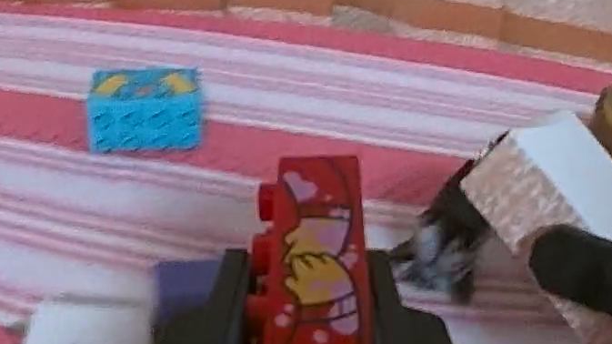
Considering only the image's vertical axis, the way the red studded plastic toy brick at [312, 287] lies from the blue brick at [135, 106] is down.
The blue brick at [135, 106] lies, in relation to the red studded plastic toy brick at [312, 287], on the left side of it in the image.
the depth move for the red studded plastic toy brick at [312, 287] to reach the blue brick at [135, 106], relative to the camera, is farther
